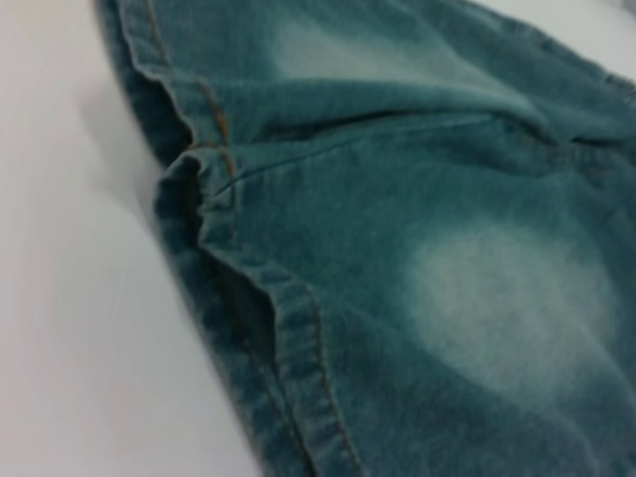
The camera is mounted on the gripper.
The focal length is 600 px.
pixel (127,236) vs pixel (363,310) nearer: pixel (127,236)
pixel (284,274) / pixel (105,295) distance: 2 in
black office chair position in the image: not visible
